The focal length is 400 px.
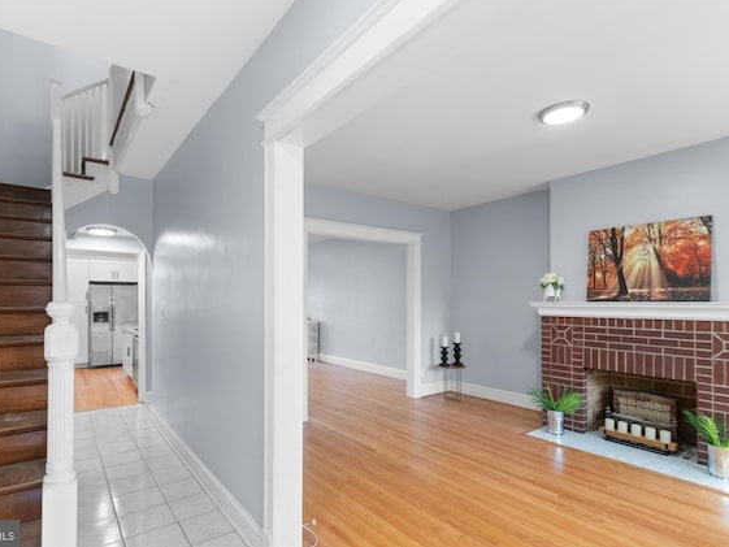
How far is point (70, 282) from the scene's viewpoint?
6894 mm

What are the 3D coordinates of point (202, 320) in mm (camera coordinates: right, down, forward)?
(-1153, 331, 2762)

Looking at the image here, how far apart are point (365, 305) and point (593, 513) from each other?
475cm

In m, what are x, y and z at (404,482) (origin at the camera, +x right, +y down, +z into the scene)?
(0.27, 1.46, 2.80)

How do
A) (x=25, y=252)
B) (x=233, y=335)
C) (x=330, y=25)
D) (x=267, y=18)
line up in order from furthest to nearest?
(x=25, y=252), (x=233, y=335), (x=267, y=18), (x=330, y=25)

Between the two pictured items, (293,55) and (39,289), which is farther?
(39,289)

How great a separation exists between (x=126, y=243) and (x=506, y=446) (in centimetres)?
642

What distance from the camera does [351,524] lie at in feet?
7.48

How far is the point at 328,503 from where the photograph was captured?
250 centimetres

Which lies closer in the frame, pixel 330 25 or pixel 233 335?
pixel 330 25

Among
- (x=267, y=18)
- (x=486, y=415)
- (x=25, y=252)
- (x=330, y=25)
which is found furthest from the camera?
(x=486, y=415)

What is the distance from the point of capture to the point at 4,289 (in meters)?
2.51

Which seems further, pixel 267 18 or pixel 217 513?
pixel 217 513

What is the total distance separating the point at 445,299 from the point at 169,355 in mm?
3497

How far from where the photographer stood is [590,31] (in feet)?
6.15

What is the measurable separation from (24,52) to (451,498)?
6109 mm

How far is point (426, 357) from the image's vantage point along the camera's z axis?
17.2ft

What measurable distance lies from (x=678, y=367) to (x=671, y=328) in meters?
0.31

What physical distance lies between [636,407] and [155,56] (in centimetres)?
458

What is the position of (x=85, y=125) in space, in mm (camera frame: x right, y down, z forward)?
(-3125, -1654, 4291)

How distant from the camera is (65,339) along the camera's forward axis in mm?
1601

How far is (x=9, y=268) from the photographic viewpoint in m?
2.64

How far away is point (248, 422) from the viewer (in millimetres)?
2096
